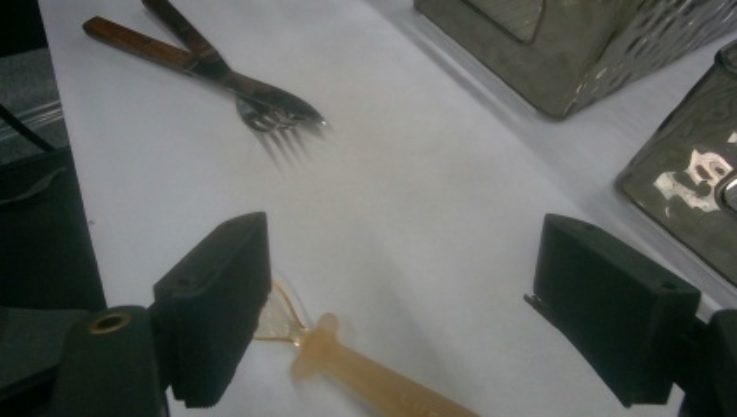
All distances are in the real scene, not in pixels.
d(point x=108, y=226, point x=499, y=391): 8 in
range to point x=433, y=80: 10 in
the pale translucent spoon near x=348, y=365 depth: 6 in
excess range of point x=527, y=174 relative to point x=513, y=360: 2 in
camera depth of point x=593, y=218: 7 in
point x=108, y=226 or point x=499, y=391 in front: point x=499, y=391
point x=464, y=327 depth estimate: 6 in
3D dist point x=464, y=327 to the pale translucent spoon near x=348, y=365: 2 in
